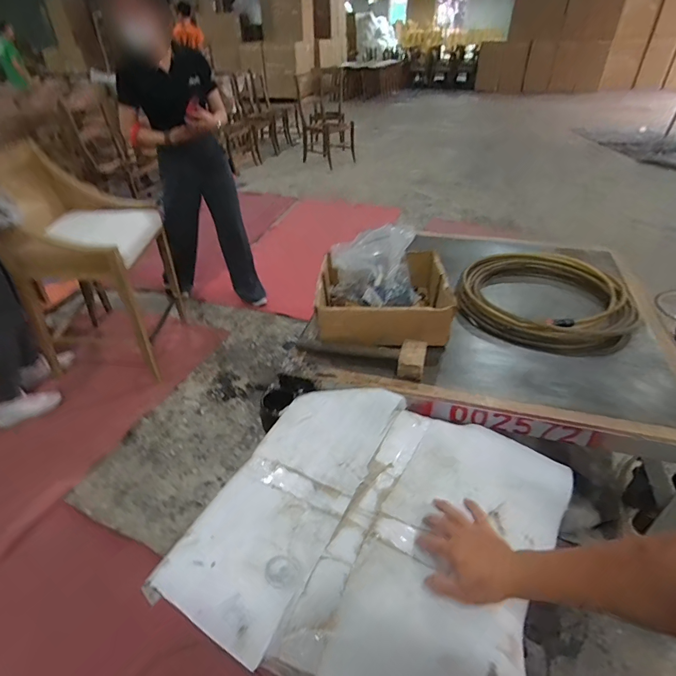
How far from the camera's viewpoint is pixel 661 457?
77.0cm

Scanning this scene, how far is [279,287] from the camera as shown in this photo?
2670 millimetres

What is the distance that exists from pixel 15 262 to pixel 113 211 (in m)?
0.544

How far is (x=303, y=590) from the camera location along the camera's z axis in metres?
0.570

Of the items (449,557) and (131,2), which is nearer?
(449,557)

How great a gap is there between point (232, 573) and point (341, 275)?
2.466ft

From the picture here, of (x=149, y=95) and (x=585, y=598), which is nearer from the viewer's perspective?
(x=585, y=598)

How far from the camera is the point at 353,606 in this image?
55.1 cm

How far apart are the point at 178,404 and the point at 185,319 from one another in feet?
2.443

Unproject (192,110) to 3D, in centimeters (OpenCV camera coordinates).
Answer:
(-59.5, -93.3, 167.8)

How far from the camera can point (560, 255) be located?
4.086ft

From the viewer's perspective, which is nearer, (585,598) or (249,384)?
(585,598)

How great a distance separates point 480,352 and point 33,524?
1.586 m

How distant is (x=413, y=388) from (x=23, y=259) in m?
1.542

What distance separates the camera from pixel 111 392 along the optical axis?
191.7cm

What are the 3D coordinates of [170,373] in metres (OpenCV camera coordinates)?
(-0.832, 0.175, 2.029)

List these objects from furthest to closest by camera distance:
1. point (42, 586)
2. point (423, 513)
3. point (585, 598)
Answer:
point (42, 586), point (423, 513), point (585, 598)

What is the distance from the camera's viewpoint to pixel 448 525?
58.8cm

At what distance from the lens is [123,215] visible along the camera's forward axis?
1.970 meters

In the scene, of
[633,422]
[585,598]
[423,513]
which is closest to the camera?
[585,598]

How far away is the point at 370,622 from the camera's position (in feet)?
1.763

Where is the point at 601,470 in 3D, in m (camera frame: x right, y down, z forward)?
(0.761, 0.382, 1.183)

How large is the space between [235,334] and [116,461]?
882mm
